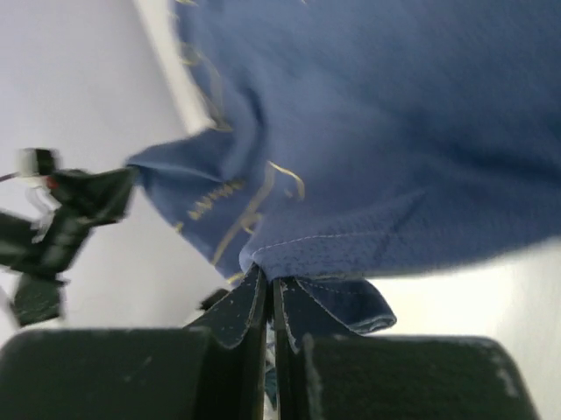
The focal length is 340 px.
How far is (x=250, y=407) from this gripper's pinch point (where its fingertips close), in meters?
0.09

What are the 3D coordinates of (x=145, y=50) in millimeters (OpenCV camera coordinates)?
(-287, -348, 727)

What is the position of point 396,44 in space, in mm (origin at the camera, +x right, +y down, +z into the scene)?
(67, -97, 195)

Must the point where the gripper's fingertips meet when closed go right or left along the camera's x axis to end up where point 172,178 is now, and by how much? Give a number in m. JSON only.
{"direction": "left", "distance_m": 0.139}

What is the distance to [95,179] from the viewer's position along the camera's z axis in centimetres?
47.8

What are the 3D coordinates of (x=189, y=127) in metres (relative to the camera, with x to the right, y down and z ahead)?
(-0.194, -0.184, 0.734)

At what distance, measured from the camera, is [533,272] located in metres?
0.19

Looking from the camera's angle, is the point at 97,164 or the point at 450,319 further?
the point at 97,164

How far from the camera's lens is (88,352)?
3.2cm

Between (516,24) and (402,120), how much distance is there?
0.08 m

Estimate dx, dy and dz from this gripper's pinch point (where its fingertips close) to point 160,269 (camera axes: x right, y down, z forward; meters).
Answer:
(-0.325, 0.137, 0.792)

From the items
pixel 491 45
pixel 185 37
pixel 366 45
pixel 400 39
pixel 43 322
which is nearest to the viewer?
pixel 491 45

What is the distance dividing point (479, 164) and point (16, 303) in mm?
581

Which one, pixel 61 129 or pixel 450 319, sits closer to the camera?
pixel 450 319

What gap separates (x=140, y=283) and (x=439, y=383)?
98.7cm

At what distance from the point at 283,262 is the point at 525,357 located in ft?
0.67

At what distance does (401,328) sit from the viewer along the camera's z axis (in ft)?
1.14

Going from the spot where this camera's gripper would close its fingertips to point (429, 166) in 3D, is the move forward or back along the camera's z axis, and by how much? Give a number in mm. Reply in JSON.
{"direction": "forward", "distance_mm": 60}

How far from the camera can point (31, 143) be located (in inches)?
27.02

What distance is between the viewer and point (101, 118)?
733 mm

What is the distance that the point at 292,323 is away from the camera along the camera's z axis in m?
0.08

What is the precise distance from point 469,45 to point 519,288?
0.14 m

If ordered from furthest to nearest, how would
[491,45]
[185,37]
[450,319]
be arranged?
1. [185,37]
2. [450,319]
3. [491,45]

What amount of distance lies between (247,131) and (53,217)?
12.07 inches

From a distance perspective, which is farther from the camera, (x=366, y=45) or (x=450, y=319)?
(x=450, y=319)

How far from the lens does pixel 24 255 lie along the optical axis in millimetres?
469

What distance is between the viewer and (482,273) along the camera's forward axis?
0.22m
